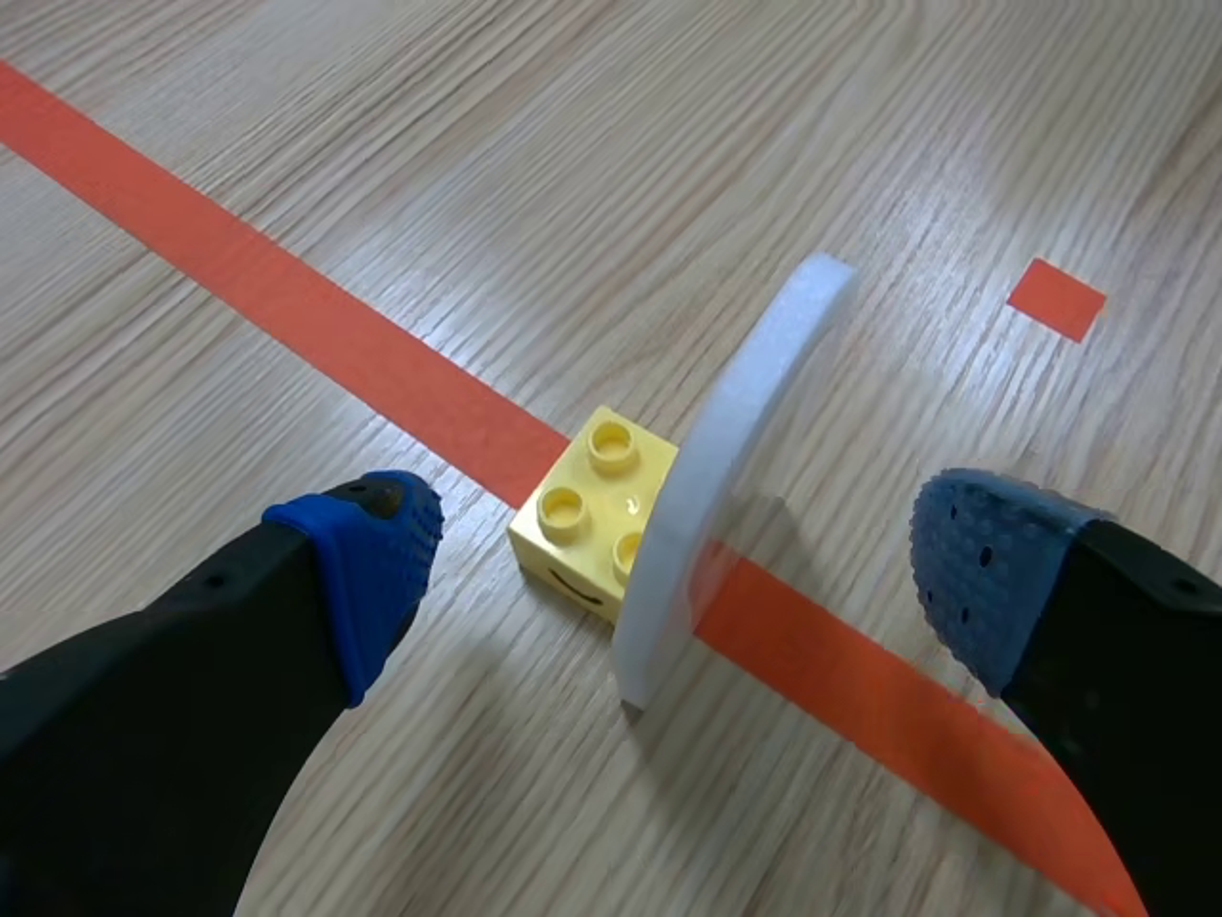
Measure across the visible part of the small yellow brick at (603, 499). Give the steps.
True size: about 3.5 cm
Edge pixels: (555, 587), (643, 428)
Size in pixels = sqrt((643 - 555)^2 + (587 - 428)^2) = 182 px
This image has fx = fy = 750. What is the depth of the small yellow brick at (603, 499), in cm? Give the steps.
Depth = focal length * true size / size in pixels = 750 * 3.5 / 182 = 14.4 cm
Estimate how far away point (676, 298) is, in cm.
18.5
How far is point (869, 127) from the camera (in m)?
0.213
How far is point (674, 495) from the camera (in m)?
0.082
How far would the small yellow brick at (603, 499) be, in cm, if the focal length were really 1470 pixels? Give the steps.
Depth = focal length * true size / size in pixels = 1470 * 3.5 / 182 = 28.3 cm
